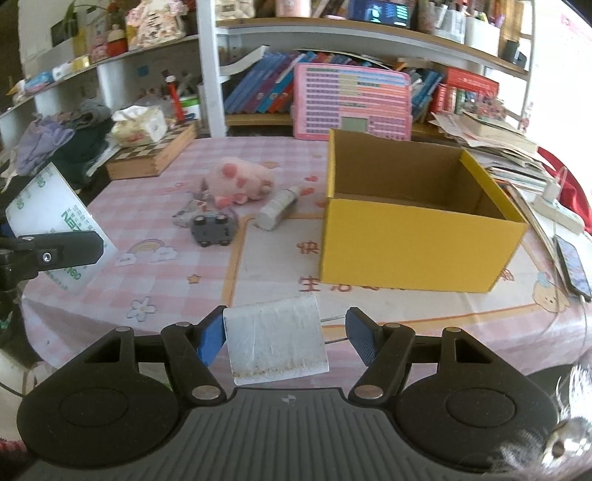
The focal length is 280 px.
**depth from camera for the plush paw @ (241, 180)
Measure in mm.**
415

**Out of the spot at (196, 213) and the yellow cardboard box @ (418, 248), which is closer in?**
yellow cardboard box @ (418, 248)

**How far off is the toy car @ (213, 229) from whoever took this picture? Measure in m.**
0.363

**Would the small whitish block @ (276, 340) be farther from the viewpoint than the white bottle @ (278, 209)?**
No.

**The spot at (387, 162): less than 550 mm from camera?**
Yes.

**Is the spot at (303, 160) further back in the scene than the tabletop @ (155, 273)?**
Yes.

